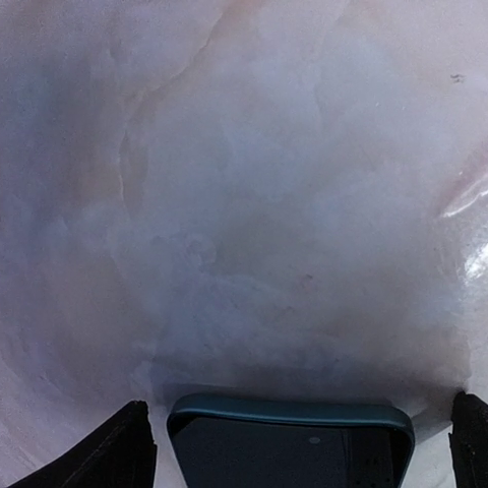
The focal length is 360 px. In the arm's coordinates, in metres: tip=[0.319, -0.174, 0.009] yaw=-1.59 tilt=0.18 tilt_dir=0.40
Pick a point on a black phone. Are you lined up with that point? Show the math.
Black phone: pixel (233, 442)
Going straight down, the gripper lands at: (301, 422)
Gap right in the picture ~ -0.019 m
Gap up in the picture ~ -0.003 m
Picture right, in the arm's axes = (cos(yaw), sin(yaw)) = (cos(-1.59), sin(-1.59)) = (-0.019, -1.000)
Picture up, in the arm's axes = (-sin(yaw), cos(yaw)) = (1.000, -0.019)
Move = gap right * picture right + gap up * picture up = -0.019 * (-0.019, -1.000) + (-0.003) * (1.000, -0.019) = (-0.003, 0.019) m
New position = tip + move = (0.319, -0.174) + (-0.003, 0.019) = (0.316, -0.155) m
Length of the move = sqrt((-0.003)**2 + 0.019**2) = 0.019 m
Lined up (within 0.02 m)? 0.019 < 0.02, so yes
